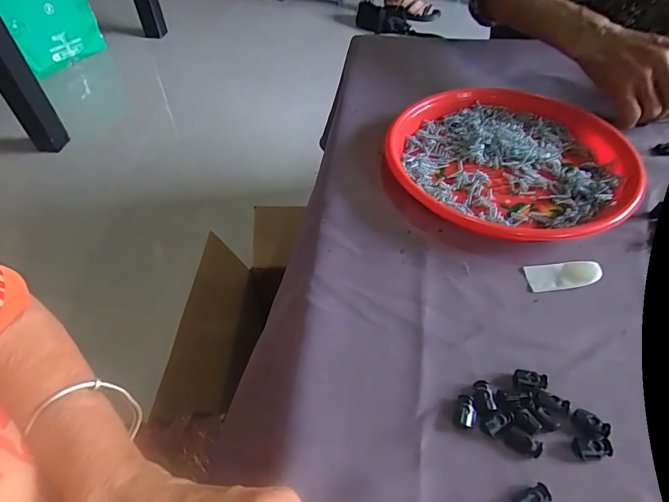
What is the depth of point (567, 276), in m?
0.330
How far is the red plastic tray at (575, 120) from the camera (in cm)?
42.3
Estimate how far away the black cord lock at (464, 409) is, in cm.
27.1
